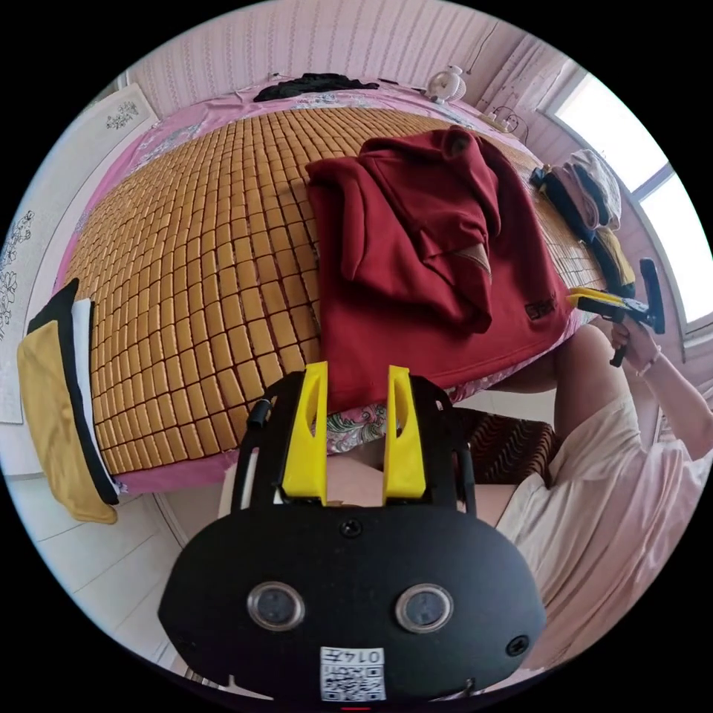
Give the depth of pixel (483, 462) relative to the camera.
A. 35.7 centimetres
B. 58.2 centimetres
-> A. 35.7 centimetres
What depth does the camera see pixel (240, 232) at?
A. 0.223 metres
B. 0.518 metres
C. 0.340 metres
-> A. 0.223 metres
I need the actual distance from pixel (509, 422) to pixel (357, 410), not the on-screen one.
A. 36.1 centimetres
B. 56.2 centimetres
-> A. 36.1 centimetres
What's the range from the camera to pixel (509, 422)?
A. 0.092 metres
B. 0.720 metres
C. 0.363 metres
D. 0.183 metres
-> C. 0.363 metres
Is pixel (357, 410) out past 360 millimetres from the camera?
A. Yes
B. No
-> B. No
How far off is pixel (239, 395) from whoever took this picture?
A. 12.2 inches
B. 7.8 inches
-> B. 7.8 inches
